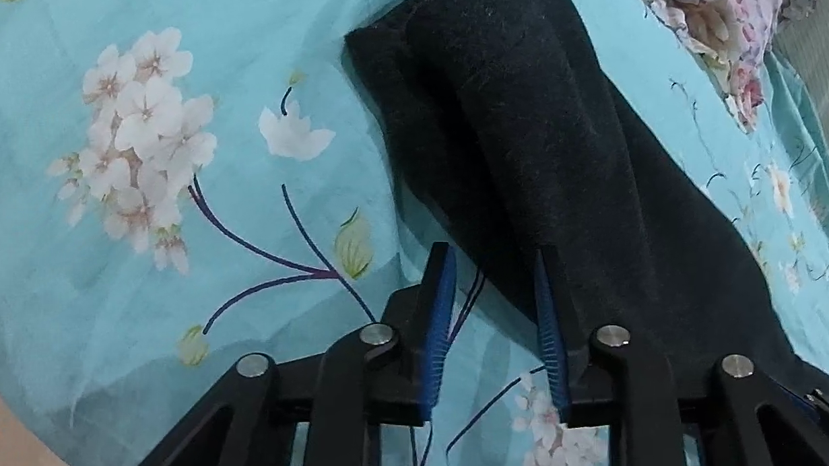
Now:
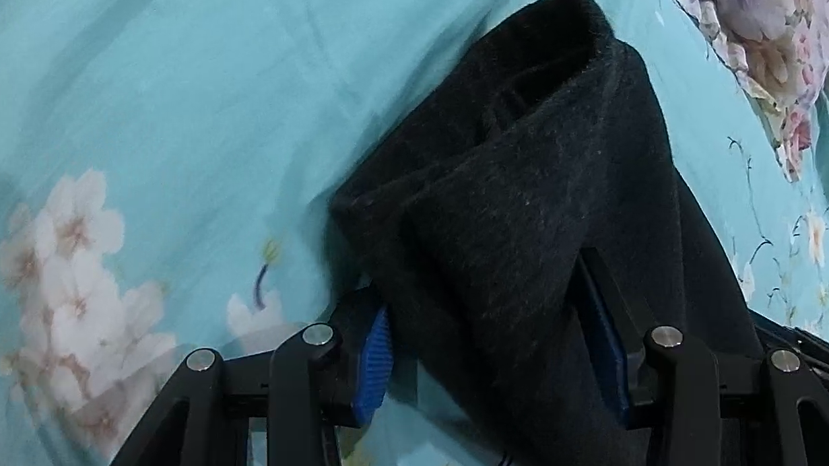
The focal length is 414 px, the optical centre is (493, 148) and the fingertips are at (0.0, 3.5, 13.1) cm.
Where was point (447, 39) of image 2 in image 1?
out of view
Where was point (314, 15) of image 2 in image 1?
out of view
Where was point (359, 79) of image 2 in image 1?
out of view
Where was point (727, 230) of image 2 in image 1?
[677, 154]
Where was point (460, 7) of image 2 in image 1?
out of view
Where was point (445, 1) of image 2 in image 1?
out of view
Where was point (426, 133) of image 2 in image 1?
[405, 5]
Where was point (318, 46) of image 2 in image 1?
out of view
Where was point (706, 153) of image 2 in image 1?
[645, 89]
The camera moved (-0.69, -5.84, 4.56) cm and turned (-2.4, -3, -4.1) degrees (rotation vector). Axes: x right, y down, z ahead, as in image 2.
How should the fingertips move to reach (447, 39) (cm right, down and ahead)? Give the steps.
Match in image 1: out of view, so can't triangulate
Estimated depth ≈ 13.3 cm
Right of the camera = (x − centre x) × depth / focal length = (447 − 493) × 13.3 / 414 = -1.5 cm
Down from the camera = (y − centre y) × depth / focal length = (39 − 148) × 13.3 / 414 = -3.5 cm
Offset = (right, down, depth) − fingertips = (-1.5, -3.5, 13.3) − (0.0, 3.5, 13.1) = (-1.5, -7.0, 0.2) cm
Is that point where the fingertips would close? no
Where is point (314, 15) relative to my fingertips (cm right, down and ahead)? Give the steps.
Match in image 1: out of view, so can't triangulate
Estimated depth ≈ 11.4 cm
Right of the camera ≈ -5.5 cm
Down from the camera ≈ -4.1 cm
Offset = (right, down, depth) − fingertips = (-5.5, -4.1, 11.4) − (0.0, 3.5, 13.1) = (-5.5, -7.6, -1.7) cm
Is that point where the fingertips would close? no
